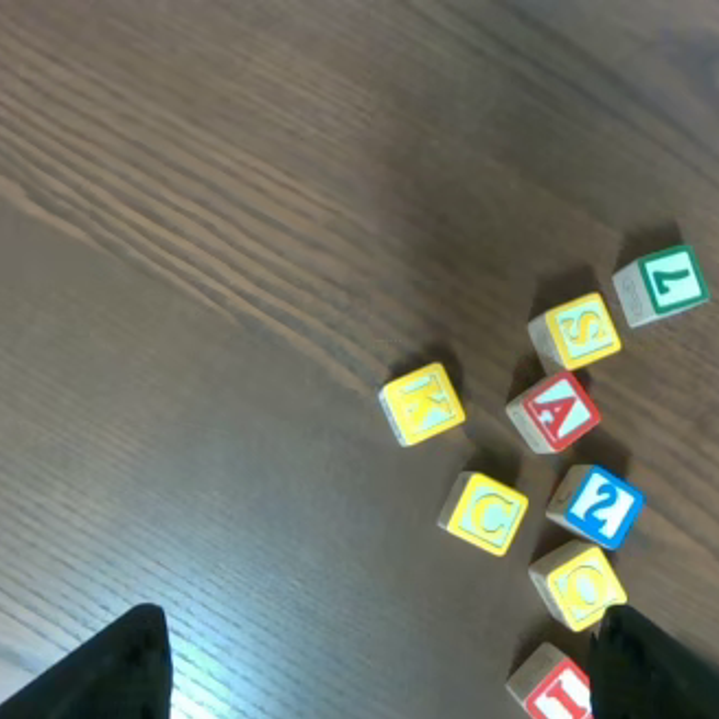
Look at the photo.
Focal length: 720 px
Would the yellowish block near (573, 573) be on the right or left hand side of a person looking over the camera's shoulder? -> right
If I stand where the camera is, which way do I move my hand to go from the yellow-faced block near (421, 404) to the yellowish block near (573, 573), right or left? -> right
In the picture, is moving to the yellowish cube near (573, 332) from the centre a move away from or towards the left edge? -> away from
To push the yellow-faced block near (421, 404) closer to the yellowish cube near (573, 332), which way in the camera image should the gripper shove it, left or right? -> right
